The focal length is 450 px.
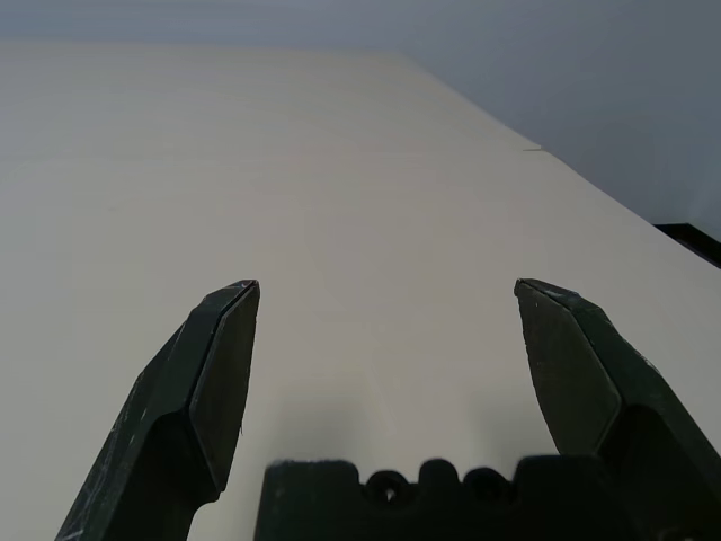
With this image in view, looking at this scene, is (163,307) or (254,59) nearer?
(163,307)

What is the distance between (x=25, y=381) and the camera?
172 mm

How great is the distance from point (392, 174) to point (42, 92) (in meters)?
0.46

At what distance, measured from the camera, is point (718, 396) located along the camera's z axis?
0.18 metres

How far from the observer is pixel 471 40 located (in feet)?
2.74

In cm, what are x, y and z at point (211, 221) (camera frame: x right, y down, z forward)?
(-9.1, -3.1, 28.4)

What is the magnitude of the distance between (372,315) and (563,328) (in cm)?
12.3

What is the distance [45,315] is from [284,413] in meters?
0.13

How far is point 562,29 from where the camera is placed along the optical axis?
85.1cm

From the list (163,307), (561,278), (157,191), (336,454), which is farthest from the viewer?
(157,191)

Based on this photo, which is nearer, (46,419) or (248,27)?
(46,419)

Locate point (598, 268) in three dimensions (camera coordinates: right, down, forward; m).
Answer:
(0.141, -0.001, 0.254)

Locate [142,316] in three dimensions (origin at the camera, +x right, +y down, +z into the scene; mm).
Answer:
(-98, 22, 206)

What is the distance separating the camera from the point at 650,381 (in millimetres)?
76

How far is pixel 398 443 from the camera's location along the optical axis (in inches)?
6.11

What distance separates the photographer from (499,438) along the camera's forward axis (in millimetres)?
158

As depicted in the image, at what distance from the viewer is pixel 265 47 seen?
31.21 inches

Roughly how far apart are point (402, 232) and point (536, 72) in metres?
0.80

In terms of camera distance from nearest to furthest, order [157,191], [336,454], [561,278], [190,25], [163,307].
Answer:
[336,454] → [163,307] → [561,278] → [157,191] → [190,25]

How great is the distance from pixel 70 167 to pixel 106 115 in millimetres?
146

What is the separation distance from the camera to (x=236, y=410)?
0.10 metres

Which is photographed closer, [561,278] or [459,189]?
[561,278]

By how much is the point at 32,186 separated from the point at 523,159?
39.7 centimetres
